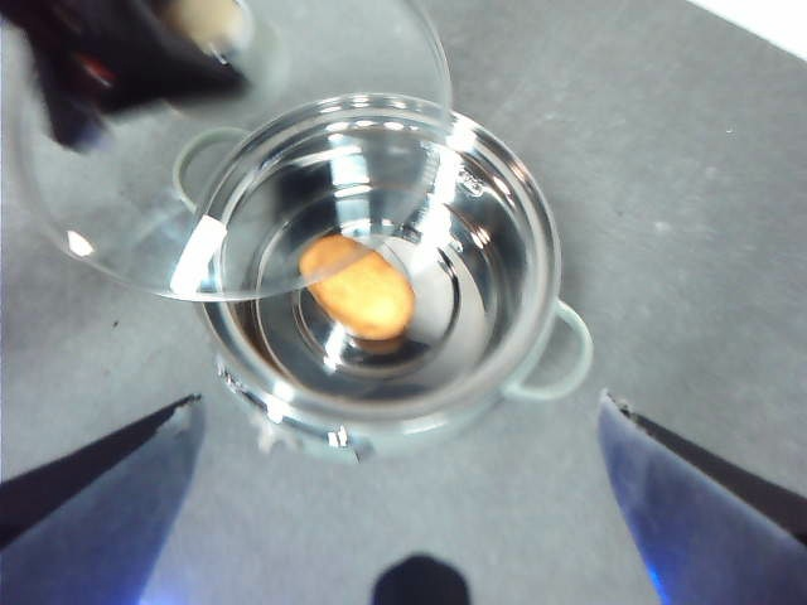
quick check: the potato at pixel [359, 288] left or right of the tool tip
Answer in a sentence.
The side of the gripper that the potato at pixel [359, 288] is on is the left.

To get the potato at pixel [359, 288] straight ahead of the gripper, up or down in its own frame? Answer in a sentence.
In gripper coordinates, pointing straight at the potato at pixel [359, 288] requires the gripper to move down.

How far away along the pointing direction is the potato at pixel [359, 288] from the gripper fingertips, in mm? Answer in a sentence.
Ignoring sideways offset, the potato at pixel [359, 288] is ahead of the fingertips along the gripper's pointing direction by 250 mm.

